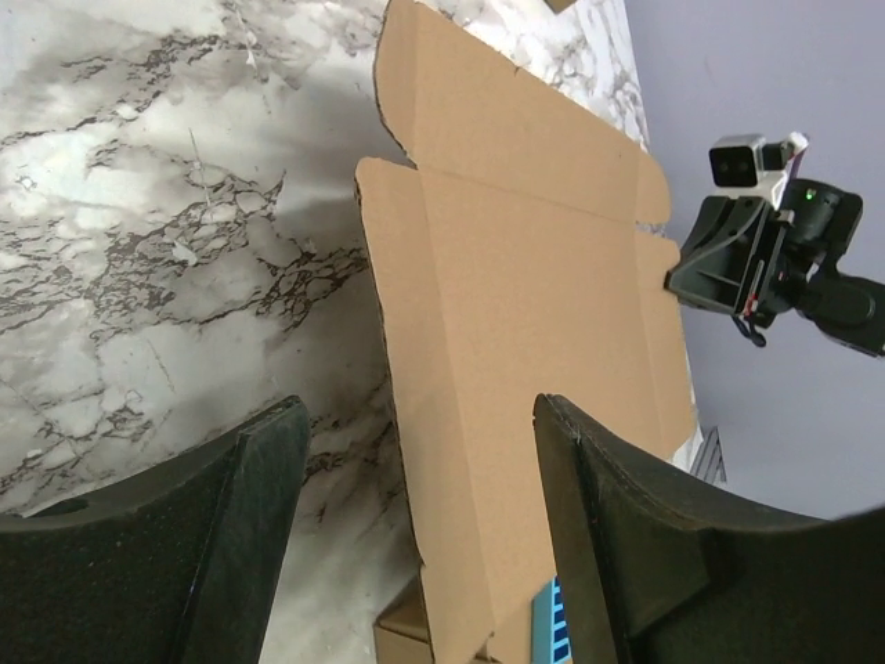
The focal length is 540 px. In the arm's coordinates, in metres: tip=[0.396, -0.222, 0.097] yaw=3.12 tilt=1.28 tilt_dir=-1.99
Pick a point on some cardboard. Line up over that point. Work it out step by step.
Cardboard: pixel (520, 277)
Where the gripper would land: (387, 409)
Error right in the picture ~ 0.104 m
Error up in the picture ~ 0.069 m
Picture right, in the arm's axes = (cos(yaw), sin(yaw)) = (cos(3.12), sin(3.12)) = (-1.000, 0.022)
Picture up, in the arm's axes = (-sin(yaw), cos(yaw)) = (-0.022, -1.000)
Move = error right * picture right + error up * picture up = 0.104 * (-1.000, 0.022) + 0.069 * (-0.022, -1.000) = (-0.106, -0.067) m
Goal = tip + move = (0.396, -0.222) + (-0.106, -0.067) = (0.290, -0.289) m
Distance to move = sqrt((-0.106)**2 + (-0.067)**2) = 0.125 m
Lined up to begin with (within 0.02 m)? 0.125 >= 0.02, so no
